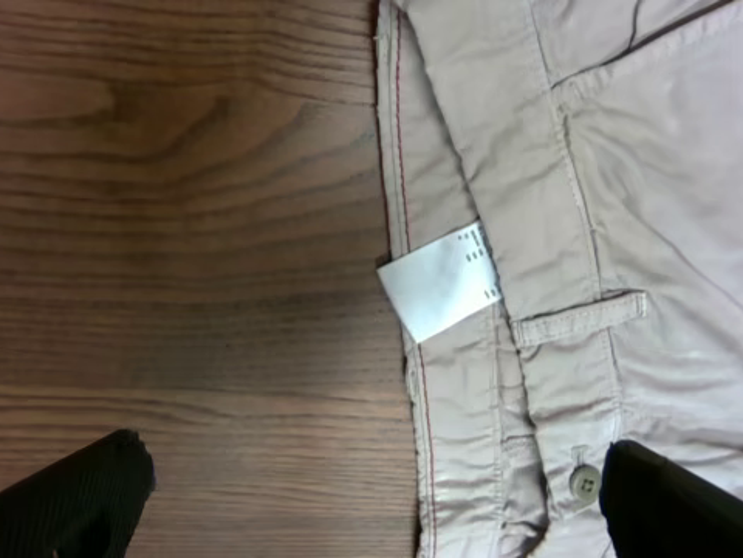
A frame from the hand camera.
Seen by the camera, which item is not farther right, the white label located at x=440, y=282 or the button located at x=584, y=484?
Options: the button | the white label
-> the white label
In the camera image, which side of the button located at x=584, y=484, right or left, is the one nearer the gripper?
Options: right | left
-> left
